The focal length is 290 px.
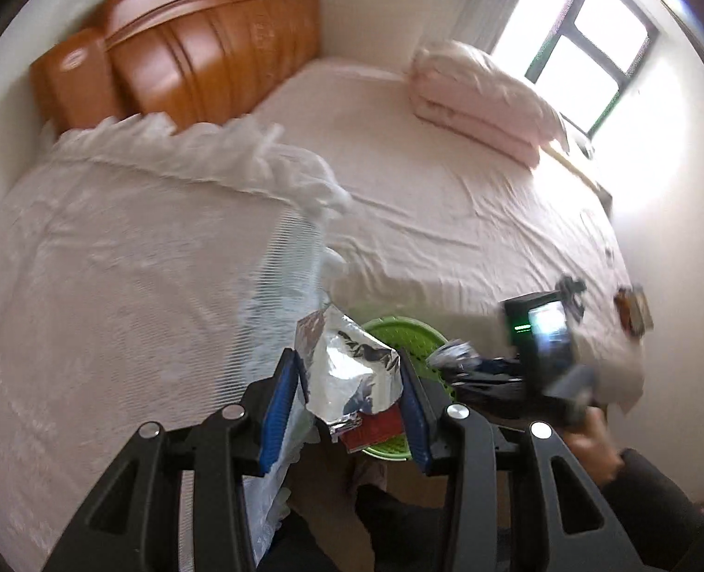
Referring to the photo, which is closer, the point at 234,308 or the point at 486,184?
the point at 234,308

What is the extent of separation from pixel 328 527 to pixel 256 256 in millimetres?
990

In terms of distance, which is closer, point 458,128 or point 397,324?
point 397,324

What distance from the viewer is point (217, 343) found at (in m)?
0.180

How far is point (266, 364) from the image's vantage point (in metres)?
0.198

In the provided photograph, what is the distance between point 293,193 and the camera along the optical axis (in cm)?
25.5

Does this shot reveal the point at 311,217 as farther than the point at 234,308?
Yes

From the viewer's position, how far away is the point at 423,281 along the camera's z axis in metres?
0.622

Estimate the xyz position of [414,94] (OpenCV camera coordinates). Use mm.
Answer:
(279, -839, 1032)

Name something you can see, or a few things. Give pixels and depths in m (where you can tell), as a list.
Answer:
- pink sheet (442, 198): 0.791 m
- lace-covered table (117, 291)
- silver foil wrapper (349, 368): 0.107 m
- folded quilt (479, 101): 0.870 m
- wooden headboard (201, 59)
- green perforated trash basket (407, 335): 0.577 m

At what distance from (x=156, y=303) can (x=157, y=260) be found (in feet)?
0.131

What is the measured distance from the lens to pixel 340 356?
0.109 meters

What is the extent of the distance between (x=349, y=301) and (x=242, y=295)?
0.408m

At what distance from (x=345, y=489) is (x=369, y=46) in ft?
6.903

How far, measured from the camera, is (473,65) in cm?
79.4

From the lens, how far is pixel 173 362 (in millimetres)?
166

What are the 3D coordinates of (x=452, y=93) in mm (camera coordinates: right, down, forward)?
(395, -747, 880)

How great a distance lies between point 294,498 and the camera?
75.1cm
